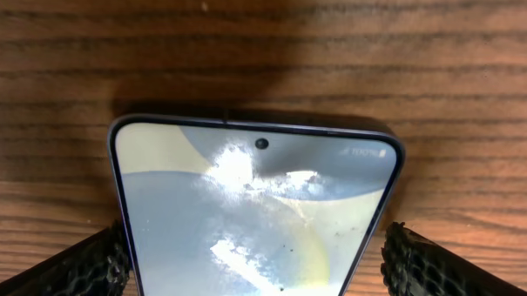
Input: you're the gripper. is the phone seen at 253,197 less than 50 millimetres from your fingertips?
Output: yes
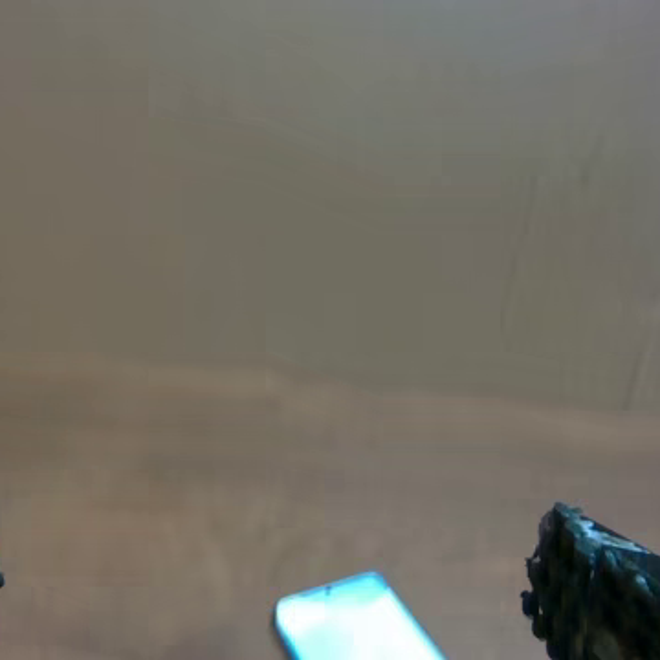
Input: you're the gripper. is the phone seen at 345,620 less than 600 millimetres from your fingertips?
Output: yes
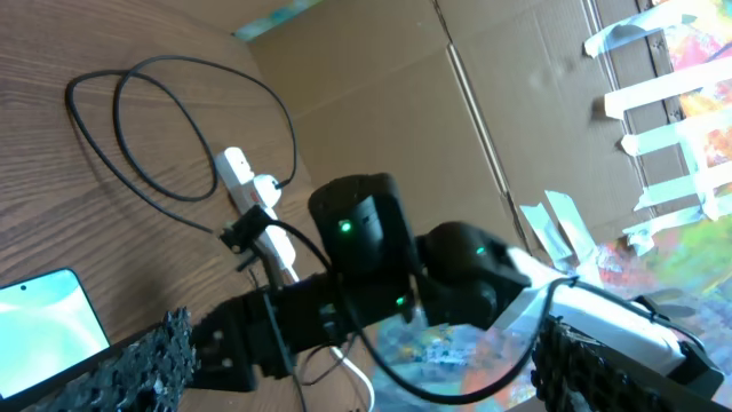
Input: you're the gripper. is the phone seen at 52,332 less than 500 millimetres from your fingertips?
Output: yes
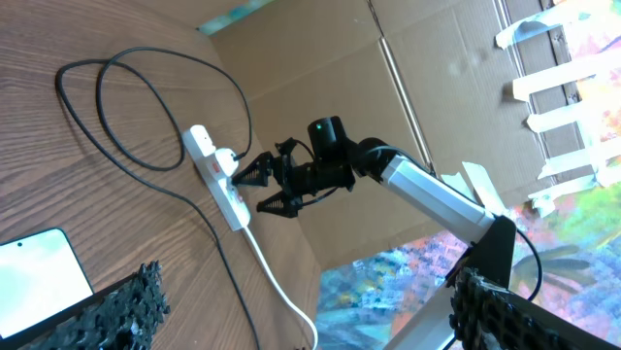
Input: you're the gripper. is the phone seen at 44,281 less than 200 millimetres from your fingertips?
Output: no
